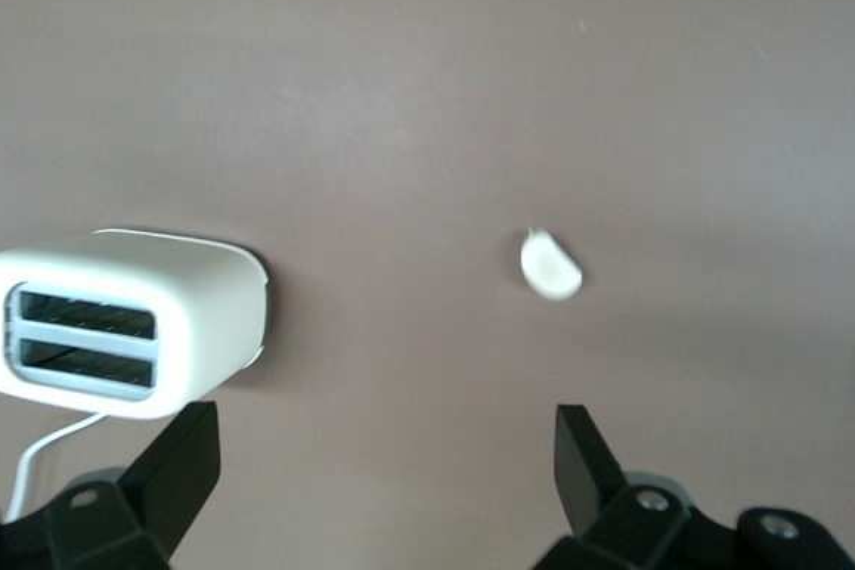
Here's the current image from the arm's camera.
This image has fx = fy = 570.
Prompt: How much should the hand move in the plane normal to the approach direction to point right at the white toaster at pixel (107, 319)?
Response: Shift 267 mm left and 53 mm down.

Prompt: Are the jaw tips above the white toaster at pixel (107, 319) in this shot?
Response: No.

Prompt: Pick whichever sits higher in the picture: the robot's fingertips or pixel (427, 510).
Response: The robot's fingertips are higher in the picture.

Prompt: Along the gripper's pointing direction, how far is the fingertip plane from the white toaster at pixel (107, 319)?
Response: 330 mm more.

